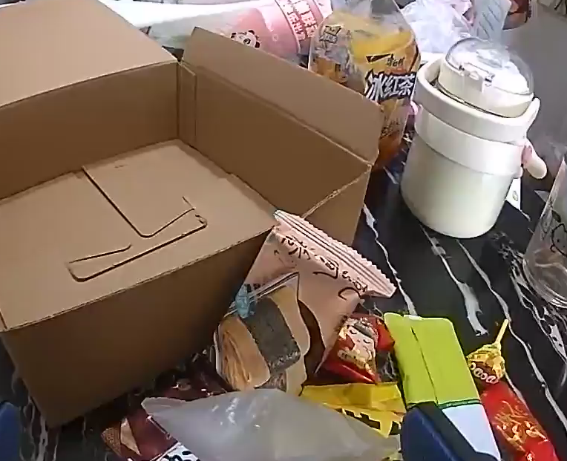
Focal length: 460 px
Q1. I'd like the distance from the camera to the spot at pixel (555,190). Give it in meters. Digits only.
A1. 0.318

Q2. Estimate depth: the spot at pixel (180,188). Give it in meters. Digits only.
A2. 0.387

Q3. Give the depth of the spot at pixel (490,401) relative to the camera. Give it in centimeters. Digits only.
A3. 24.5

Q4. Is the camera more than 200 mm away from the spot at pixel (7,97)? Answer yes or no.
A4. yes

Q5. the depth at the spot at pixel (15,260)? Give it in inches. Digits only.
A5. 11.6

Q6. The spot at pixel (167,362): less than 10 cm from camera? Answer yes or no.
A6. no

